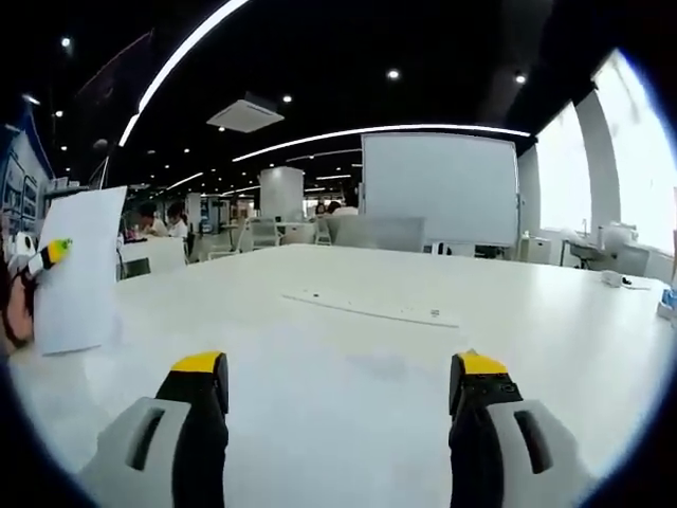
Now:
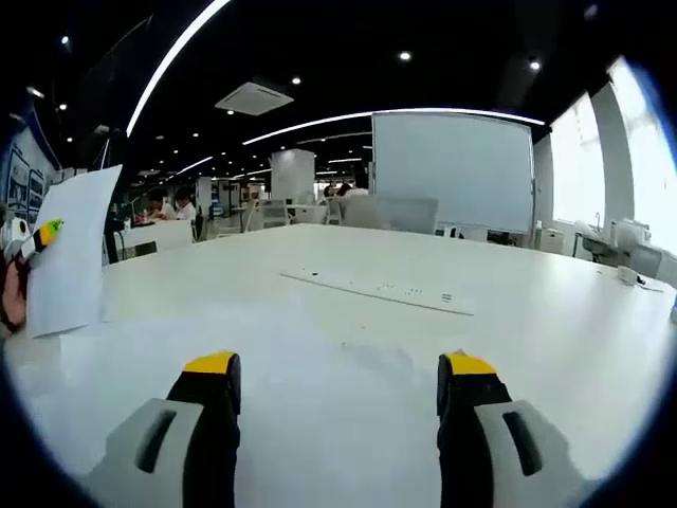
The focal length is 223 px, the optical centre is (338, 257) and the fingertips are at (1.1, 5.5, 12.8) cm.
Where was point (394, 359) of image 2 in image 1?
[393, 368]
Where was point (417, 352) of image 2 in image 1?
[412, 362]
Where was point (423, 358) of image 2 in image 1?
[417, 366]
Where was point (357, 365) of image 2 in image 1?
[354, 377]
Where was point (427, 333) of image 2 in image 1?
[419, 346]
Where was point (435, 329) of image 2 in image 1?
[426, 342]
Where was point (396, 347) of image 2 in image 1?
[392, 359]
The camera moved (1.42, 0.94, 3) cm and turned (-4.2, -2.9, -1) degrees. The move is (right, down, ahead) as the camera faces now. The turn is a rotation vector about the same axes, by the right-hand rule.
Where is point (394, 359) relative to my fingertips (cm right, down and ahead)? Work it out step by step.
Same point in image 1: (393, 368)
Lens distortion: too large to triangulate
Depth ≈ 15.9 cm
Right of the camera ≈ 4.4 cm
Down from the camera ≈ 8.1 cm
From the fingertips = (right, down, depth) - fingertips = (4.4, 8.1, 15.9) - (1.1, 5.5, 12.8) = (3.3, 2.6, 3.1) cm
Between the fingers? no
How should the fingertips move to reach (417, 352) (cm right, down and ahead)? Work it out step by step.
Same point in image 1: (412, 362)
Lens distortion: too large to triangulate
Depth ≈ 16.5 cm
Right of the camera ≈ 6.5 cm
Down from the camera ≈ 7.9 cm
From the fingertips = (right, down, depth) - fingertips = (6.5, 7.9, 16.5) - (1.1, 5.5, 12.8) = (5.4, 2.4, 3.7) cm
Between the fingers? no
